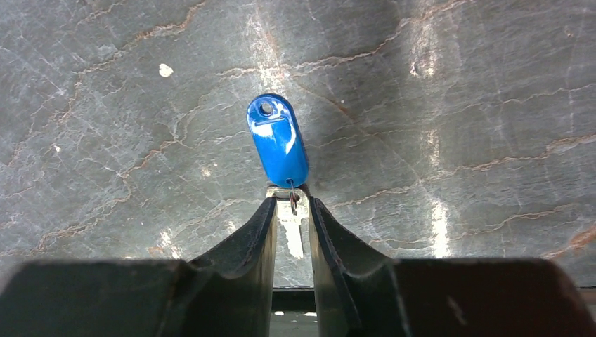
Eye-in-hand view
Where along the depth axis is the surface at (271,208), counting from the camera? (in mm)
around 129 millimeters
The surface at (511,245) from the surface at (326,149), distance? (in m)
around 0.105 meters
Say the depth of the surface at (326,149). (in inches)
around 5.7 inches
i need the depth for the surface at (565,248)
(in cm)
around 14.5 centimeters
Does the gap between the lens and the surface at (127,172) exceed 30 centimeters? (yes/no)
no
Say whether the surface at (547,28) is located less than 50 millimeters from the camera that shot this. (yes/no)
no
